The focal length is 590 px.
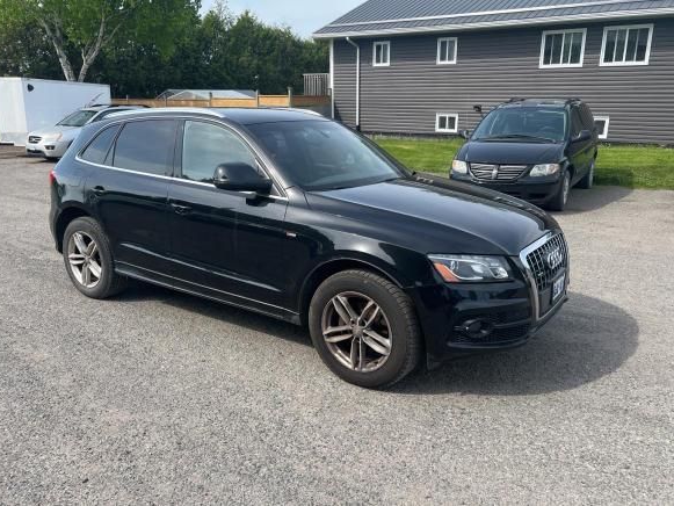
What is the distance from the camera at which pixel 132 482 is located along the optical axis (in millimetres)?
2837

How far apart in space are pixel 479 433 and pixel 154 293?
11.7 ft

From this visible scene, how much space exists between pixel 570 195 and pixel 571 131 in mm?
1446

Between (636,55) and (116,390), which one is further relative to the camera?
(636,55)

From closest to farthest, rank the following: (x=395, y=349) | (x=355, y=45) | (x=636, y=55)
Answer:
(x=395, y=349), (x=636, y=55), (x=355, y=45)

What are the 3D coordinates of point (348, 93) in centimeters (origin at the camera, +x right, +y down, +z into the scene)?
(48, -665, 2443)

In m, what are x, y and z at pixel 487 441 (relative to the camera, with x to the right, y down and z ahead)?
(0.82, 1.02, 3.16)

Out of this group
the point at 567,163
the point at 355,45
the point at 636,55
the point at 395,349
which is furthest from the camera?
the point at 355,45

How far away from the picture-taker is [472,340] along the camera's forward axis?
350 cm

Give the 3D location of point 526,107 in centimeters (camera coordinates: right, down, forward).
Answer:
(341, -263, 1056)

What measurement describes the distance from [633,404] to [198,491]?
2556 mm

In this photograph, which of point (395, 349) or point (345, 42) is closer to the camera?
point (395, 349)

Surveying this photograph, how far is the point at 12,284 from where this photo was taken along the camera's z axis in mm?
5866

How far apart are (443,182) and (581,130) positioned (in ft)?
22.6

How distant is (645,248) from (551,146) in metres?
2.75

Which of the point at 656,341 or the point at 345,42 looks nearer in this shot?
the point at 656,341

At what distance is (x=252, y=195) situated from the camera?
413cm

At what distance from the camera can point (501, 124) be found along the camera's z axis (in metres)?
10.3

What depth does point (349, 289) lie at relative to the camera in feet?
12.1

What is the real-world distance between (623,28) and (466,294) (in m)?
18.3

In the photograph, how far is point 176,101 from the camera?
2700cm

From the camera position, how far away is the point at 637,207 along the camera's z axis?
31.8 ft

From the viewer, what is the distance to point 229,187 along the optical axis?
13.2 ft
